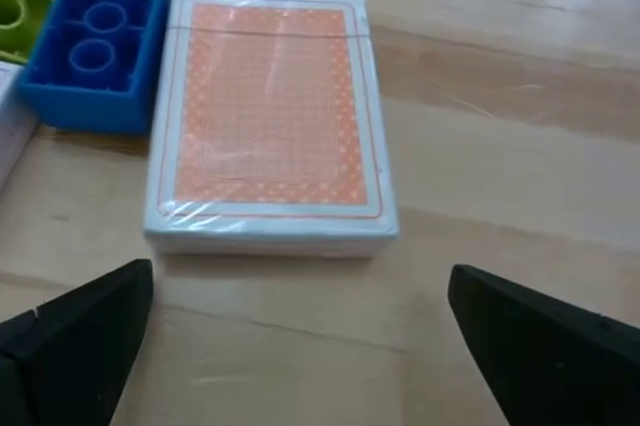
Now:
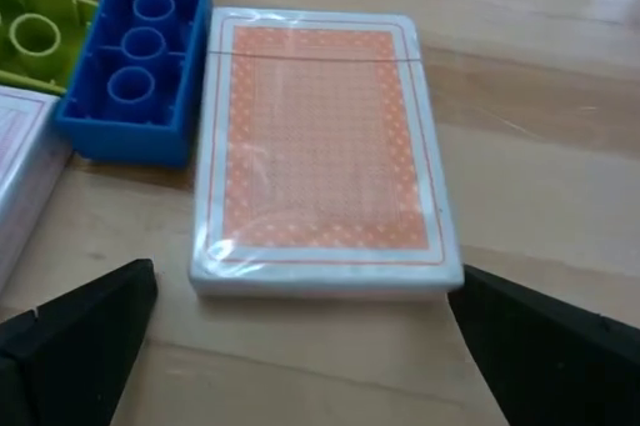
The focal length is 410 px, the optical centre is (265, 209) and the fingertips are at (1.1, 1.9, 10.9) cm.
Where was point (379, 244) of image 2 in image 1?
[321, 200]
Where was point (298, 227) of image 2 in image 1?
[245, 185]
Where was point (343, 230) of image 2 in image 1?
[288, 187]
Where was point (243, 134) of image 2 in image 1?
[197, 101]
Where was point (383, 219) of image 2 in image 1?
[325, 177]
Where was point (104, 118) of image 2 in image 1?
[65, 84]
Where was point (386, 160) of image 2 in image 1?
[332, 125]
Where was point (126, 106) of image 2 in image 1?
[87, 75]
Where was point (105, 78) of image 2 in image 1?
[67, 48]
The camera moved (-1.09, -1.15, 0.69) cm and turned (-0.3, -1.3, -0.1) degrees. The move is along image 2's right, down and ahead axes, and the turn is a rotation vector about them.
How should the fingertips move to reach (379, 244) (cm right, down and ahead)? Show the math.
Match in image 1: (321, 200)
Lens distortion: small
With the camera's turn undone = (321, 200) rotated by (0.3, 1.3, 0.1) degrees = (331, 198)
Parallax in x = 331 - 379 = -48 px
Pixels from centre = 331 - 265 = 66 px
Depth = (focal length × move right - pixels from centre × move ahead) / parallax = (410 × (-1.09) - 66 × 0.69) / (-48) = (-446.9 - 45.54) / (-48) = -492.44 / (-48) = 10.3 cm
Right of the camera = (x - centre x) × depth / focal length = (379 - 265) × 10.3 / 410 = 2.9 cm
Down from the camera = (y - centre y) × depth / focal length = (244 - 209) × 10.3 / 410 = 0.9 cm
Offset = (right, down, depth) - fingertips = (2.9, 0.9, 10.3) - (1.1, 1.9, 10.9) = (1.8, -1.0, -0.6) cm
Between the fingers? maybe
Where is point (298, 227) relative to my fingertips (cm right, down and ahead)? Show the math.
Match in image 1: (245, 185)
Lens distortion: small
With the camera's turn undone = (245, 185) rotated by (0.3, 1.3, 0.1) degrees = (254, 183)
Parallax in x = 254 - 298 = -44 px
Pixels from centre = 254 - 265 = -11 px
Depth = (focal length × move right - pixels from centre × move ahead) / parallax = (410 × (-1.09) - (-11) × 0.69) / (-44) = (-446.9 - (-7.59)) / (-44) = -439.31 / (-44) = 10.0 cm
Right of the camera = (x - centre x) × depth / focal length = (298 - 265) × 10.0 / 410 = 0.8 cm
Down from the camera = (y - centre y) × depth / focal length = (227 - 209) × 10.0 / 410 = 0.4 cm
Offset = (right, down, depth) - fingertips = (0.8, 0.4, 10.0) - (1.1, 1.9, 10.9) = (-0.3, -1.5, -0.9) cm
Between the fingers? maybe
